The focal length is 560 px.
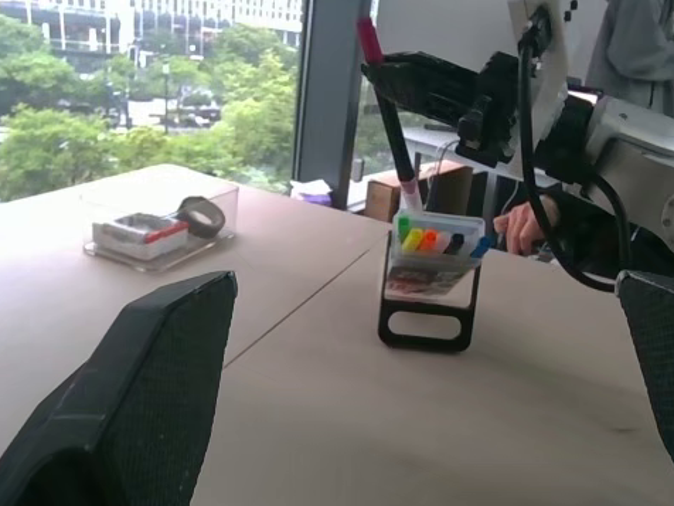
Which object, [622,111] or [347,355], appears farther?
[347,355]

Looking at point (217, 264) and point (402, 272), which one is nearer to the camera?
point (402, 272)

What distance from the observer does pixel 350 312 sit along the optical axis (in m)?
0.49

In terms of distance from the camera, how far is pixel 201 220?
596 millimetres

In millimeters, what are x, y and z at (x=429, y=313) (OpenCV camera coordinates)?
(76, 50, 452)

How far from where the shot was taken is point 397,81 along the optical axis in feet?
0.97

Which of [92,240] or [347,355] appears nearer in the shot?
[347,355]

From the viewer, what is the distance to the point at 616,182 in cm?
28.5

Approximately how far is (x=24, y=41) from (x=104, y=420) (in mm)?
1131

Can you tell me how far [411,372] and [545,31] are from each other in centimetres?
25.9

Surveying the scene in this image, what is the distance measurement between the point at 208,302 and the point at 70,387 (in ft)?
0.09

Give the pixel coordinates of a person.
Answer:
(649, 17)

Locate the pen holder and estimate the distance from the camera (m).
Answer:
(432, 270), 0.431 m

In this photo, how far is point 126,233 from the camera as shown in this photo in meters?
0.52

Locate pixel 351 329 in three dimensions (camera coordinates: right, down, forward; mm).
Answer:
(13, 64, 466)

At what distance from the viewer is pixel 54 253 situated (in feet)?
1.76

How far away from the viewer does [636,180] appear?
0.28 metres

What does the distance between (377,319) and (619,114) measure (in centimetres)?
26.3

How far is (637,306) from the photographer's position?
0.09 m
